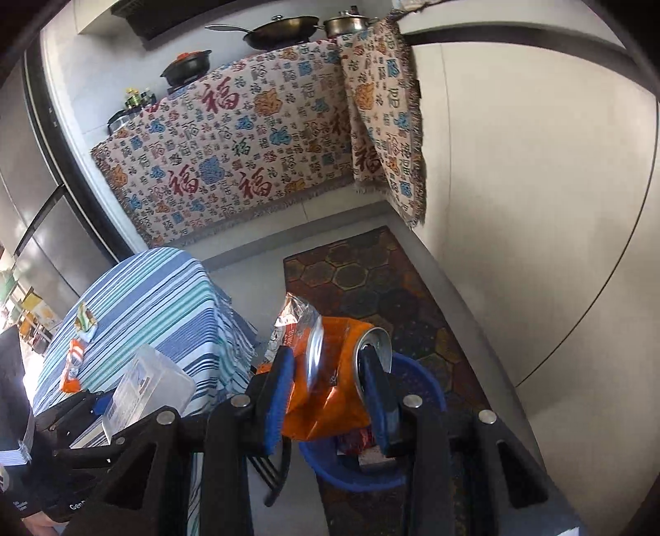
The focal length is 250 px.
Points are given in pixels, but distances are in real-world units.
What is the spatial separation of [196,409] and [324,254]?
871mm

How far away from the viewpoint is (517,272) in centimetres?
38.9

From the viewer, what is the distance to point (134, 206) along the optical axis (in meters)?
0.762

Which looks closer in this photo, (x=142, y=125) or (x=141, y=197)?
(x=142, y=125)

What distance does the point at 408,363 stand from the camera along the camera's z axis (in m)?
0.414

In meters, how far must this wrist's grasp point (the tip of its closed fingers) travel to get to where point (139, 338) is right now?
0.342

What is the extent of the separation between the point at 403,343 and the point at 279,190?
69.0cm

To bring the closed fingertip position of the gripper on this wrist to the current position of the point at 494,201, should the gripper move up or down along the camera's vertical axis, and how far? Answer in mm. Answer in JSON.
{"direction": "up", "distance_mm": 199}

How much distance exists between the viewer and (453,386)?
57.9 cm

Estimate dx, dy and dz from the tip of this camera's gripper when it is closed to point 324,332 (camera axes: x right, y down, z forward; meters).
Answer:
(-0.002, -0.012, 0.003)

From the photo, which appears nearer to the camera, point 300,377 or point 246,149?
point 300,377

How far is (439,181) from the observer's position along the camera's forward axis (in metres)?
0.559

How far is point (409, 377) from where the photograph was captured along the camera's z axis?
0.419 meters

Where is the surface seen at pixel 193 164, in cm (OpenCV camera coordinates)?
(-46.3, -42.7, 72.9)

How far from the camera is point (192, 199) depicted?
0.821m

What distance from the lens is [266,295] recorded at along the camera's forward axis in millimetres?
956

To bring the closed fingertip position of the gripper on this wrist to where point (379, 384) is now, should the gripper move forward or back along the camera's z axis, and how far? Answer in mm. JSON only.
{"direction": "back", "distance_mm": 42}

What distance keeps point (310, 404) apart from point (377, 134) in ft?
2.482

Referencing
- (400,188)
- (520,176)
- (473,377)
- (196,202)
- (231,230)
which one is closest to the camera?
(520,176)

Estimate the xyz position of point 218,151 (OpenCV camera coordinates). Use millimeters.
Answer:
(-369, -460, 724)

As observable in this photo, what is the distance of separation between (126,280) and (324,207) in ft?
2.578

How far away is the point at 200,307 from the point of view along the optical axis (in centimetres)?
32.2

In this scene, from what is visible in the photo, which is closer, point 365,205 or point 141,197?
point 141,197

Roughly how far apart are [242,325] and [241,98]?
28.44 inches

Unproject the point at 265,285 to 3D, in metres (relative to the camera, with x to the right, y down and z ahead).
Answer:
(-0.243, -0.002, 0.996)

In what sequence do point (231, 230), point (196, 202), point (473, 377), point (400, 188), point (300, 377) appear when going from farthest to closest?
1. point (231, 230)
2. point (196, 202)
3. point (400, 188)
4. point (473, 377)
5. point (300, 377)

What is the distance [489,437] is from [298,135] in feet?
3.002
